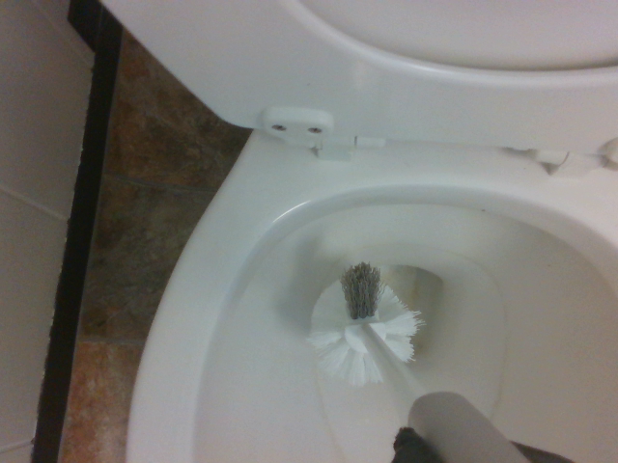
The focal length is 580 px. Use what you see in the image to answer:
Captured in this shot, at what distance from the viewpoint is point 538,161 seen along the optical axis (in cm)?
36.5

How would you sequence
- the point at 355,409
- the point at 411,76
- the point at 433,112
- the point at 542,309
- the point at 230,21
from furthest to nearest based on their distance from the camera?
the point at 355,409 > the point at 542,309 > the point at 433,112 > the point at 411,76 > the point at 230,21

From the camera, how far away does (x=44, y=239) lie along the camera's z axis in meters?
0.636

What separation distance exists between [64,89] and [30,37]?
8.8cm

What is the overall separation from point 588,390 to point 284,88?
308 mm

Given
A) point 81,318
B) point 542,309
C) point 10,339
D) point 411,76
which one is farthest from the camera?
point 81,318

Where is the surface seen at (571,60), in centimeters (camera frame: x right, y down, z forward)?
(11.8, -7.6, 26.8)

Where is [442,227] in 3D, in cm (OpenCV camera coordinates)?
(10.6, 0.0, 47.4)

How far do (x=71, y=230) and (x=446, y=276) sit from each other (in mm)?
439

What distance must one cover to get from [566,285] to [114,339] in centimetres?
55.0

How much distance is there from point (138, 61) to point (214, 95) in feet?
1.824

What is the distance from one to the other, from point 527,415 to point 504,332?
0.232 ft

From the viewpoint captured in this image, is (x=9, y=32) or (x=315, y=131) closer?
(x=315, y=131)

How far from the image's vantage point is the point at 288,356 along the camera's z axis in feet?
1.579

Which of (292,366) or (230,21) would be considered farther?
(292,366)

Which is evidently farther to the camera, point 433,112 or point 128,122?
point 128,122

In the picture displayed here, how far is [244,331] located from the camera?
421 mm

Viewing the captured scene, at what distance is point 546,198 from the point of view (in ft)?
1.194

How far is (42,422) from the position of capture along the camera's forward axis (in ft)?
2.191

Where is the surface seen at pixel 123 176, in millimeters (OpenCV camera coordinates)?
(-249, -68, 778)

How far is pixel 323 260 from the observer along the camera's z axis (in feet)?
1.640

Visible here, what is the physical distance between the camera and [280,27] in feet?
0.820

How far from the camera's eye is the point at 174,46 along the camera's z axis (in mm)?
269
